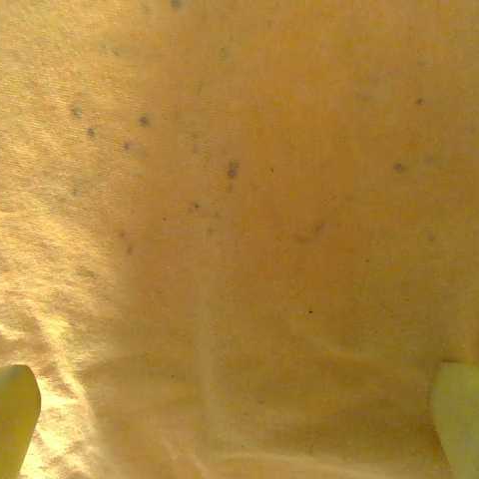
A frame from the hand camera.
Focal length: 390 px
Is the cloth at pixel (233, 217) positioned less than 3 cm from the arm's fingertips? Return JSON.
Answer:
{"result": false}
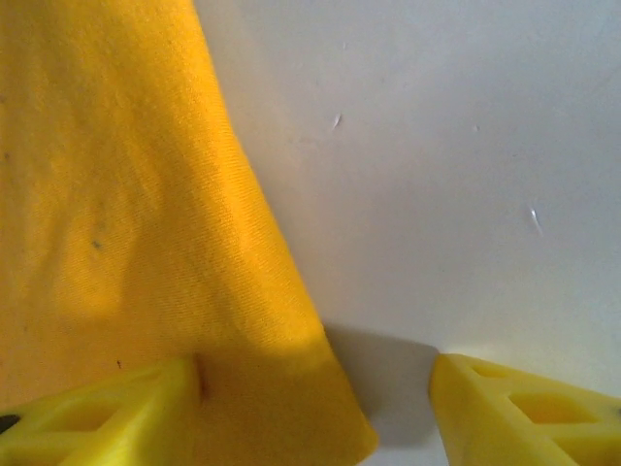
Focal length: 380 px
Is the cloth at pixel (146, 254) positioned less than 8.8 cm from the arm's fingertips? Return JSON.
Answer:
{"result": true}
